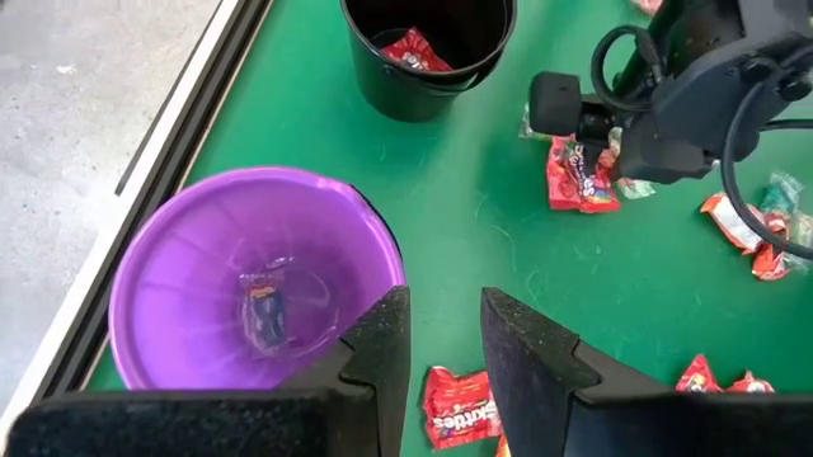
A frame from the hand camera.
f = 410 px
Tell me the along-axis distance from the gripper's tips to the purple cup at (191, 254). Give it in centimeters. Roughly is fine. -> roughly 16 centimeters
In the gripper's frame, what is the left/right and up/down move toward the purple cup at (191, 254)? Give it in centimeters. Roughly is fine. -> left: 16 centimeters / down: 5 centimeters
